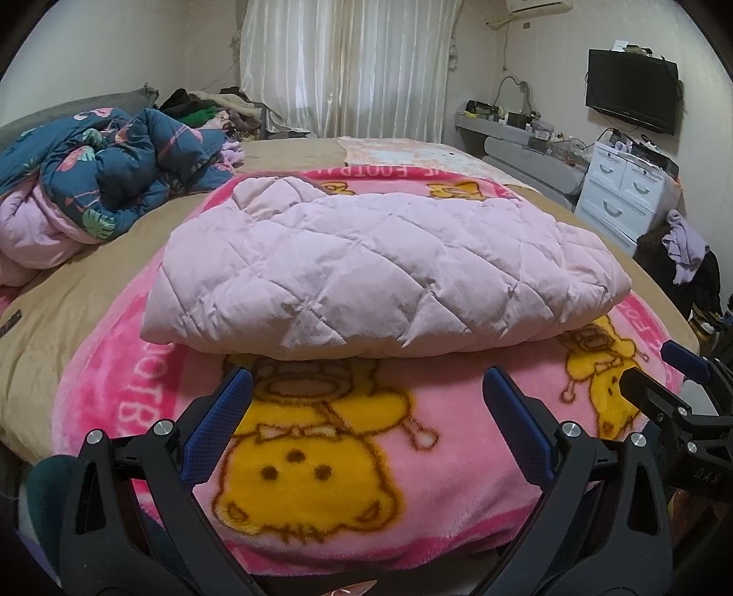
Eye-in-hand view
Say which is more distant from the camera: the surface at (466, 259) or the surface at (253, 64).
surface at (253, 64)
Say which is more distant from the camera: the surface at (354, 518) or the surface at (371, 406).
surface at (371, 406)
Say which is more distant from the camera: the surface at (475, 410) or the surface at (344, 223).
surface at (344, 223)
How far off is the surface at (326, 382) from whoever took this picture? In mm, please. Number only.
249
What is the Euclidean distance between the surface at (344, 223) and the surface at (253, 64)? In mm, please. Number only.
2856
